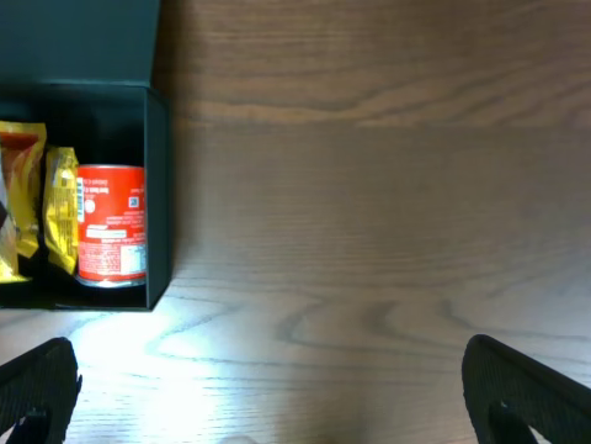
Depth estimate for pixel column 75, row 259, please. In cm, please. 34.4 centimetres.
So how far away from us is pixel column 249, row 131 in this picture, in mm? 389 millimetres.
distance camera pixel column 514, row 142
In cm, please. 42.3 centimetres.
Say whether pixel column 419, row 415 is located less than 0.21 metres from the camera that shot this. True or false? False.
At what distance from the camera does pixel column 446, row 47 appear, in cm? 40.2 centimetres.
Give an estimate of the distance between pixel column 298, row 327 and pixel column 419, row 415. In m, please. 0.171 metres.
